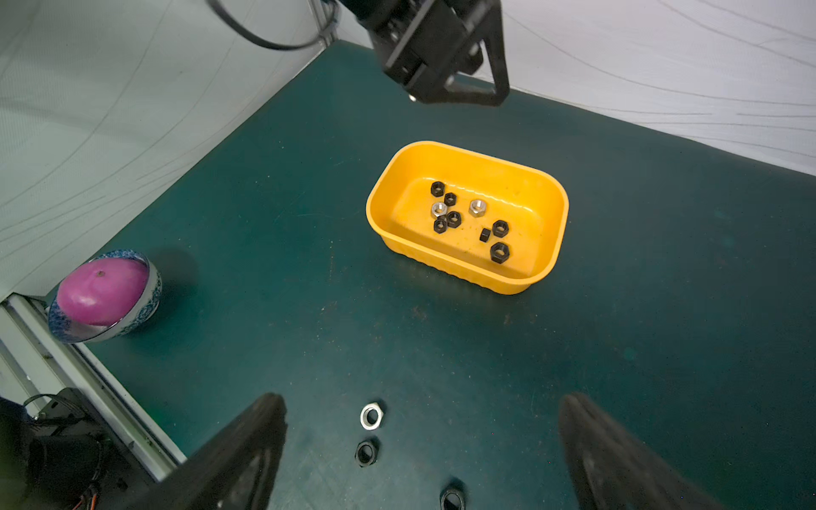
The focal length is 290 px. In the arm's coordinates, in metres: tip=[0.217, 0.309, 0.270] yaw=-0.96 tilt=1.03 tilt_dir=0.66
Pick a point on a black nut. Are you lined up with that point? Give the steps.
Black nut: pixel (500, 227)
Going straight down, the gripper lands at: (438, 434)
Error right in the image ≈ 0.100 m
Error up in the image ≈ 0.250 m
Image right, in the arm's axes = (cos(yaw), sin(yaw)) = (cos(-0.96), sin(-0.96)) = (0.574, -0.819)
Image up, in the arm's axes = (-sin(yaw), cos(yaw)) = (0.819, 0.574)
Move = error right * image right + error up * image up = 0.100 * (0.574, -0.819) + 0.250 * (0.819, 0.574) = (0.262, 0.062) m
Target = tip + move = (0.217, 0.309) + (0.262, 0.062) = (0.479, 0.371) m
Distance to move = sqrt(0.262^2 + 0.062^2) = 0.269 m
Lined up (within 0.02 m)? 0.269 >= 0.02, so no
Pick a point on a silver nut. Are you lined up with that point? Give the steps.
Silver nut: pixel (477, 209)
Going straight down, the gripper lands at: (438, 434)
Error right in the image ≈ 0.070 m
Error up in the image ≈ 0.281 m
Image right, in the arm's axes = (cos(yaw), sin(yaw)) = (cos(-0.96), sin(-0.96)) = (0.574, -0.819)
Image up, in the arm's axes = (-sin(yaw), cos(yaw)) = (0.819, 0.574)
Move = error right * image right + error up * image up = 0.070 * (0.574, -0.819) + 0.281 * (0.819, 0.574) = (0.270, 0.104) m
Target = tip + move = (0.217, 0.309) + (0.270, 0.104) = (0.487, 0.413) m
Distance to move = sqrt(0.270^2 + 0.104^2) = 0.289 m
Lined up (within 0.02 m)? 0.289 >= 0.02, so no
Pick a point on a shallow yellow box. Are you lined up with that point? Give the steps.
Shallow yellow box: pixel (525, 197)
Going straight down, the gripper lands at: (438, 434)
Error right in the image ≈ 0.139 m
Error up in the image ≈ 0.284 m
Image right, in the arm's axes = (cos(yaw), sin(yaw)) = (cos(-0.96), sin(-0.96)) = (0.574, -0.819)
Image up, in the arm's axes = (-sin(yaw), cos(yaw)) = (0.819, 0.574)
Move = error right * image right + error up * image up = 0.139 * (0.574, -0.819) + 0.284 * (0.819, 0.574) = (0.312, 0.049) m
Target = tip + move = (0.217, 0.309) + (0.312, 0.049) = (0.529, 0.358) m
Distance to move = sqrt(0.312^2 + 0.049^2) = 0.316 m
Lined up (within 0.02 m)? 0.316 >= 0.02, so no
